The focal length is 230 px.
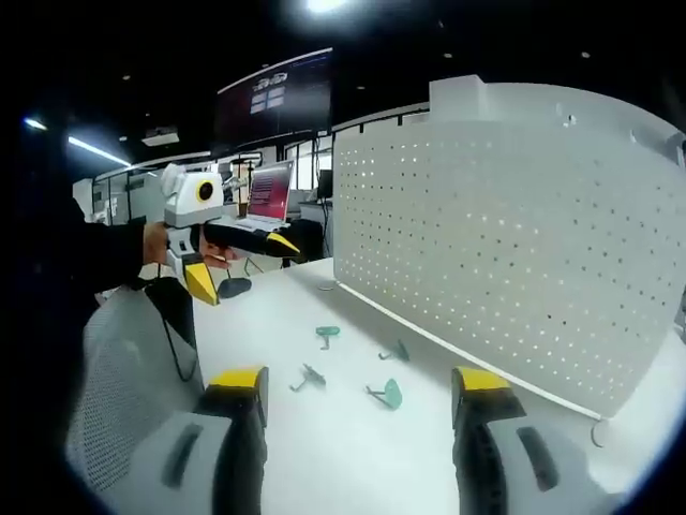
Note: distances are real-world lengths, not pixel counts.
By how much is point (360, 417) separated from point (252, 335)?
0.253m

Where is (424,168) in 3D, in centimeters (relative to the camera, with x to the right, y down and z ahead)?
(10.9, -15.0, 32.9)

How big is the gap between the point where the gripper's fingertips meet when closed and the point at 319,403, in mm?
188

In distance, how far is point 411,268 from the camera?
0.397 meters

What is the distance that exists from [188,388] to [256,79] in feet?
3.259

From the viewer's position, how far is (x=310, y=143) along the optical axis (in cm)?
508.9

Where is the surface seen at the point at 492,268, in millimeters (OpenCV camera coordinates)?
(190, 8, 277)

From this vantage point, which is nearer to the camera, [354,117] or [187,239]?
[187,239]

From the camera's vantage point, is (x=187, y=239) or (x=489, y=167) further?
(x=489, y=167)

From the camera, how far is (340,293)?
0.552 meters

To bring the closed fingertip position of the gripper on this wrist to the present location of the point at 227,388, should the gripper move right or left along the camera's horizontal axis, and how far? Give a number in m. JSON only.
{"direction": "left", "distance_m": 0.068}

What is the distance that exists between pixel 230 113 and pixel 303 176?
4933 mm

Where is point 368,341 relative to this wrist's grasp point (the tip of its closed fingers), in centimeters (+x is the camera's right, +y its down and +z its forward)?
(0.9, 8.3, 25.5)

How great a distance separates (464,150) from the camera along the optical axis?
10.54 inches

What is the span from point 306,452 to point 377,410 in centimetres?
10.7

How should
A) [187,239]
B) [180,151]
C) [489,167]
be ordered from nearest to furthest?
[187,239], [489,167], [180,151]

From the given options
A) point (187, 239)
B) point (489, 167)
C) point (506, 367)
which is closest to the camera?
point (187, 239)

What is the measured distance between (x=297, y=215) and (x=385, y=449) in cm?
359.1

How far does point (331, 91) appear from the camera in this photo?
1.863 ft

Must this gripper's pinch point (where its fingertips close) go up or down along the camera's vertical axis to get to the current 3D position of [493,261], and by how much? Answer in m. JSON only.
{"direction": "up", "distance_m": 0.058}

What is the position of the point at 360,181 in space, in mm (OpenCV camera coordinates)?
(9, -169, 451)

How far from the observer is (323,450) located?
0.610 ft

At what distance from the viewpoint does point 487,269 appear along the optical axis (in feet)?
0.931

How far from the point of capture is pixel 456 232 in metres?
0.313

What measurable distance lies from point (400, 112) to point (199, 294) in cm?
421.7

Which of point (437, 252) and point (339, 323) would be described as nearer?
point (437, 252)

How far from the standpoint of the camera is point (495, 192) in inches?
9.83
